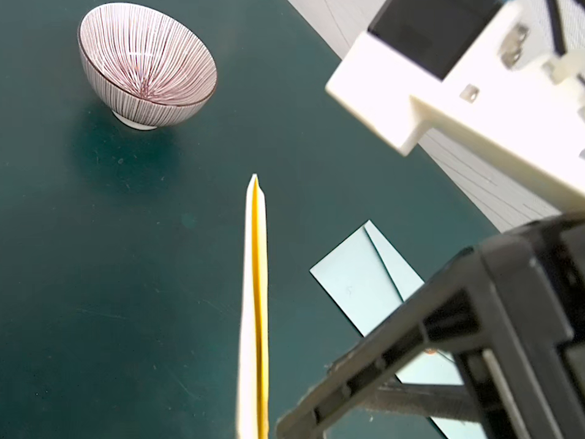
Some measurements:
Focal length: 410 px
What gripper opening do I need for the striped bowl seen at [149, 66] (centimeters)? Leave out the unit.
11.4
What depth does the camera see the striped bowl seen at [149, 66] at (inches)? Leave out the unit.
14.8
